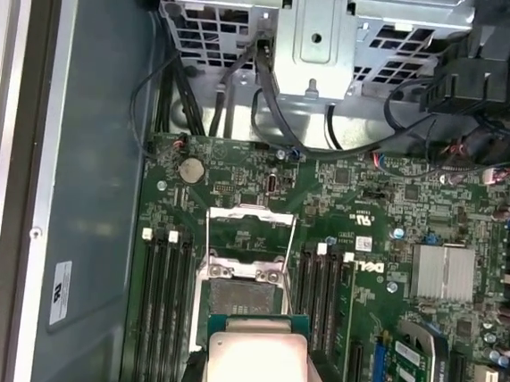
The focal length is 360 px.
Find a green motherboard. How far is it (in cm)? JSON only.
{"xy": [370, 228], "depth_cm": 28.8}
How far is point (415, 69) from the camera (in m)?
0.269
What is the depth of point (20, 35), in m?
0.316
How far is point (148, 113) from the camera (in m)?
0.293
